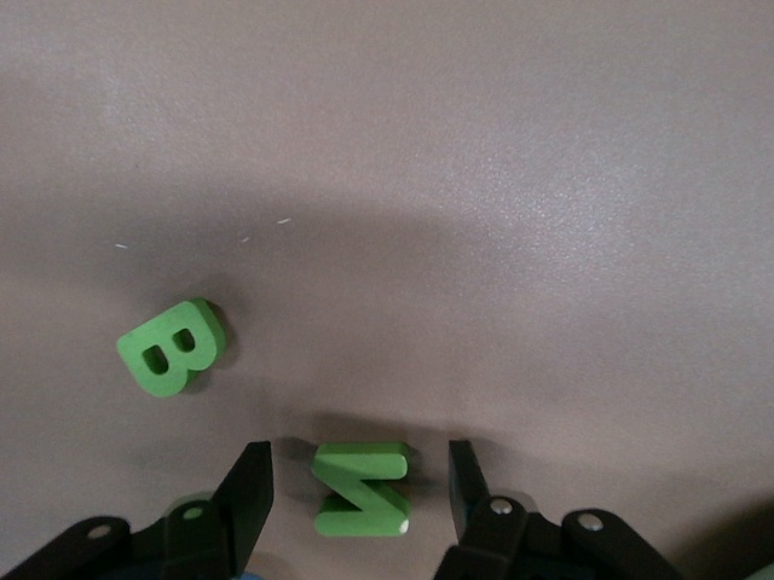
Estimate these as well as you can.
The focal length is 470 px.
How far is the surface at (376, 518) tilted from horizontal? 3 degrees
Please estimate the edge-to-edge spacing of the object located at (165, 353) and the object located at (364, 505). 1.7 inches
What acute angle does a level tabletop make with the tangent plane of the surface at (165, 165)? 0 degrees
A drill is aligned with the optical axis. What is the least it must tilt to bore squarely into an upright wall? 82 degrees
